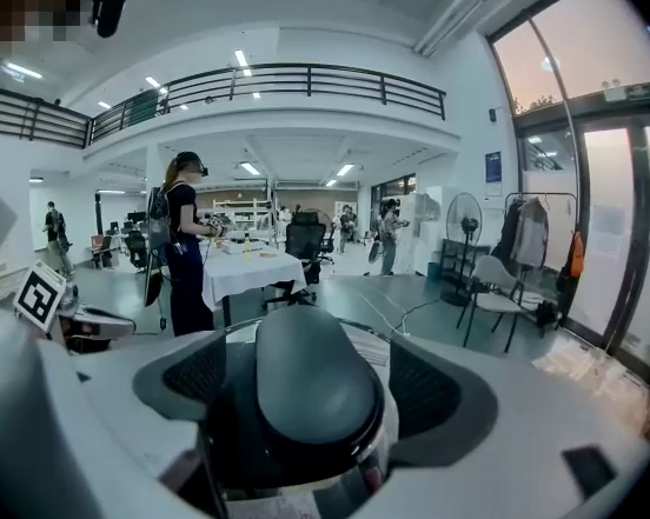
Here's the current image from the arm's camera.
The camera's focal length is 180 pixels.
Q: What is the distance between the camera and the spot at pixel x=310, y=215? Give it in meters. Use a full sentence.
A: In camera coordinates, the spot at pixel x=310, y=215 has a depth of 2.09 m.
Q: What is the distance between the camera and the spot at pixel x=290, y=252? Give it in meters. Use a full sentence.
A: In camera coordinates, the spot at pixel x=290, y=252 has a depth of 2.13 m.
Q: What is the distance between the camera and the spot at pixel x=431, y=124? Give it in meters. Use a full sentence.
A: In camera coordinates, the spot at pixel x=431, y=124 has a depth of 2.32 m.
Q: What is the distance between the camera and the spot at pixel x=219, y=94? Give it in meters. Use a full sentence.
A: In camera coordinates, the spot at pixel x=219, y=94 has a depth of 1.95 m.
Q: What is the distance between the camera and the spot at pixel x=450, y=307? Give it in meters. Use a full sentence.
A: In camera coordinates, the spot at pixel x=450, y=307 has a depth of 2.06 m.
Q: What is the distance between the camera and the spot at pixel x=190, y=193? Give it in meters. Use a full sentence.
A: In camera coordinates, the spot at pixel x=190, y=193 has a depth of 0.98 m.
Q: What's the camera depth reading for the spot at pixel x=307, y=124? Give it in meters. Use a full sentence.
A: The estimated depth of the spot at pixel x=307, y=124 from the camera is 2.17 m.
